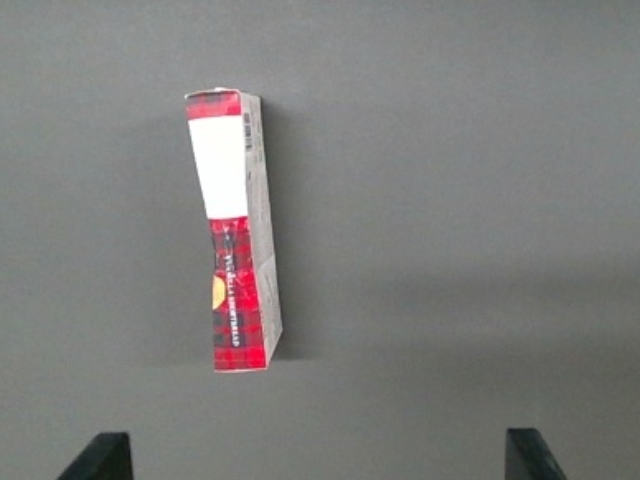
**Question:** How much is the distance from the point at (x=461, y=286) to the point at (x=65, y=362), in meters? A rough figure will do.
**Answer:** 0.35 meters

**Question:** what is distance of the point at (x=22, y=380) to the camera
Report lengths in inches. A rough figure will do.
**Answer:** 23 inches

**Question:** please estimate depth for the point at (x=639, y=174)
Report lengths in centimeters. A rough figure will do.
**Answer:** 51 centimeters

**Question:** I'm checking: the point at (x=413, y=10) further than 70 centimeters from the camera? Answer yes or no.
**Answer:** no

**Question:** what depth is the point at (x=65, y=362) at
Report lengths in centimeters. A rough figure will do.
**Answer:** 57 centimeters

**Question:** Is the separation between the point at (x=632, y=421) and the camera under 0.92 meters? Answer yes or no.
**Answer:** yes

